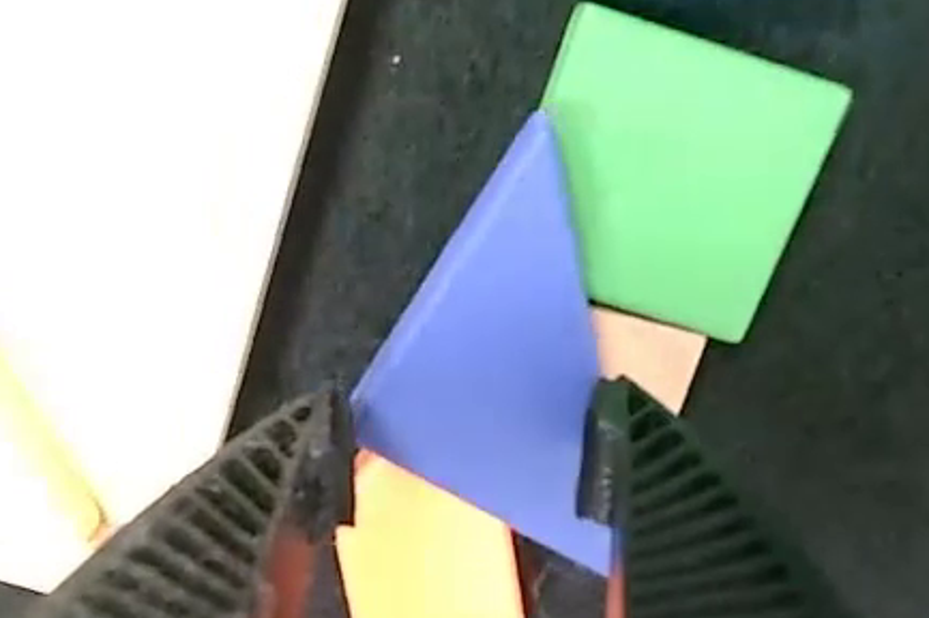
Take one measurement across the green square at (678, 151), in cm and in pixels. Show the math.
Physical size ≈ 3.6 cm
Opposite edges: (626, 311), (714, 44)
Size in pixels = sqrt((714 - 626)^2 + (311 - 44)^2) = 281 px
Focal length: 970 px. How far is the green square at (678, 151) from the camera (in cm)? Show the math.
Distance = focal length * physical size / size in pixels = 970 * 3.6 / 281 = 12.4 cm
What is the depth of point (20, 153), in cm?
13.3
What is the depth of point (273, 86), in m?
0.129
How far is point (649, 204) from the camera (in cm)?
12.8
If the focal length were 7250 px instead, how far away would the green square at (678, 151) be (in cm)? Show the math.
Distance = focal length * physical size / size in pixels = 7250 * 3.6 / 281 = 92.9 cm
